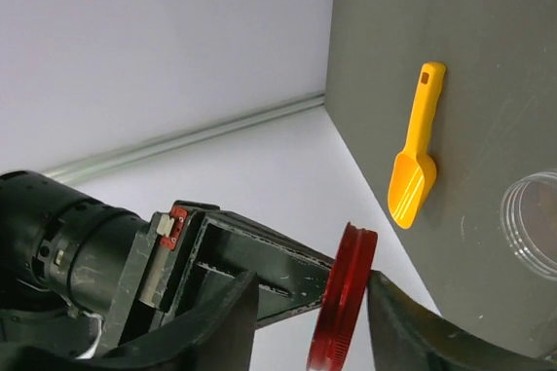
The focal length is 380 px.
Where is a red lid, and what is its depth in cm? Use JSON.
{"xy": [348, 279], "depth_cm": 13.7}
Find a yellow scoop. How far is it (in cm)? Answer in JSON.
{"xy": [413, 178], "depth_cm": 50.7}
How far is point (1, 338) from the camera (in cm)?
22.2
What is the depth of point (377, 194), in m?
0.74
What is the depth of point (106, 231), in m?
0.20
